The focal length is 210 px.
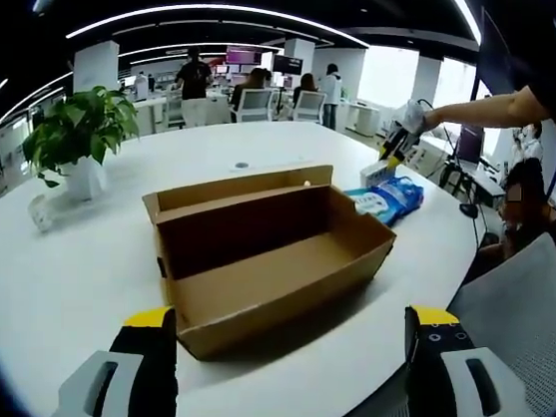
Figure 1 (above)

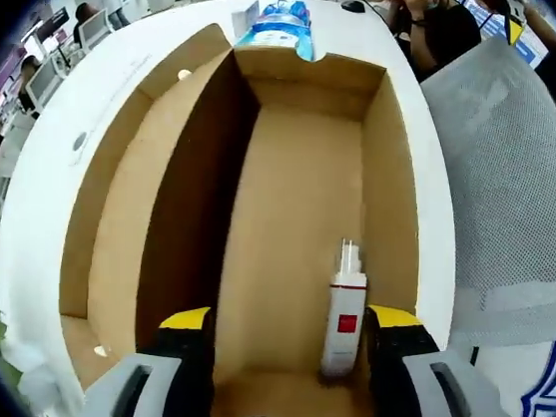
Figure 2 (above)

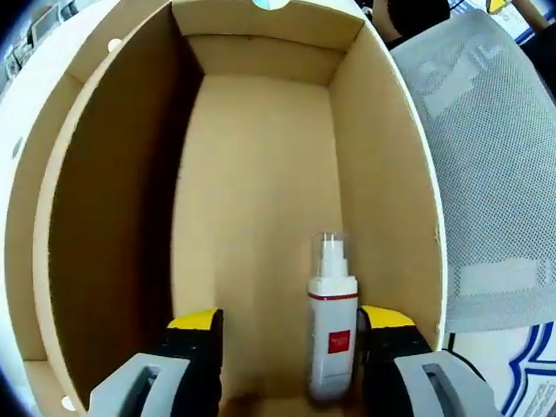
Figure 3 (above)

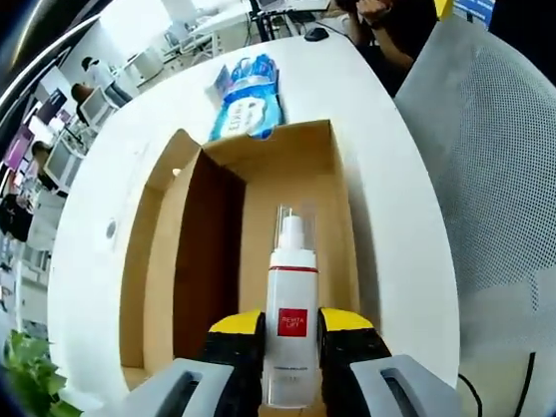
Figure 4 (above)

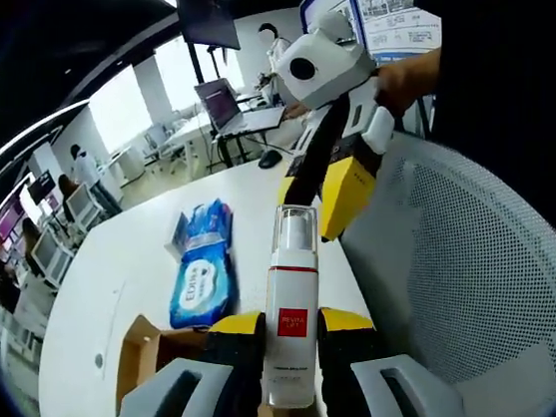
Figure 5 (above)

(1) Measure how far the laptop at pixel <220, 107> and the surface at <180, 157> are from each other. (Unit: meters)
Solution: 3.12m
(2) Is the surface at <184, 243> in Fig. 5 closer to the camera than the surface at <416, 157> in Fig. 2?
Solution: no
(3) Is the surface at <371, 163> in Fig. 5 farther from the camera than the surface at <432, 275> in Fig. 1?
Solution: no
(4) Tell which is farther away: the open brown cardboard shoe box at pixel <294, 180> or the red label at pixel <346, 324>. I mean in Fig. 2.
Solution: the open brown cardboard shoe box
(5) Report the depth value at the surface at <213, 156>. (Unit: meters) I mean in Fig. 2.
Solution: 0.17m
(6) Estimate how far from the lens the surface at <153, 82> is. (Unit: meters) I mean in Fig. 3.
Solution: 0.10m
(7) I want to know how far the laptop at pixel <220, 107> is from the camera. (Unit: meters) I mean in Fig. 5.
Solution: 0.84m
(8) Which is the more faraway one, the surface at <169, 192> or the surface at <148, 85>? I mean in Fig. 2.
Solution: the surface at <148, 85>
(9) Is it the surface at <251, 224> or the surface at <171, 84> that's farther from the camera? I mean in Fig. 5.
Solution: the surface at <171, 84>
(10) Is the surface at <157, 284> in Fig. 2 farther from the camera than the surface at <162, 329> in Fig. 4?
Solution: no
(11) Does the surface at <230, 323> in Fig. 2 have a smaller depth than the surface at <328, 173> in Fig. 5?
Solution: no
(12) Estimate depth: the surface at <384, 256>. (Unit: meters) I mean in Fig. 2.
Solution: 0.14m
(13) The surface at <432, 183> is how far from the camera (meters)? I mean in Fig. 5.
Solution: 0.20m
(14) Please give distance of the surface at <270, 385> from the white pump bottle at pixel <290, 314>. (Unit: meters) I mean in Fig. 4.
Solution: 0.04m
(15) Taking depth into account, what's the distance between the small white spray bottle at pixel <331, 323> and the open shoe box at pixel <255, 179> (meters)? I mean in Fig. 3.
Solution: 0.11m
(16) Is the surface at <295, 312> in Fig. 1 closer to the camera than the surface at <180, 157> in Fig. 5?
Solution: yes
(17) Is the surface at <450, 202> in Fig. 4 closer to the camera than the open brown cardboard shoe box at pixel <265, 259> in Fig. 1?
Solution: yes
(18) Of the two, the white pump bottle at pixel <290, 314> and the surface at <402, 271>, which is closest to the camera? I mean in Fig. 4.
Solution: the white pump bottle at pixel <290, 314>
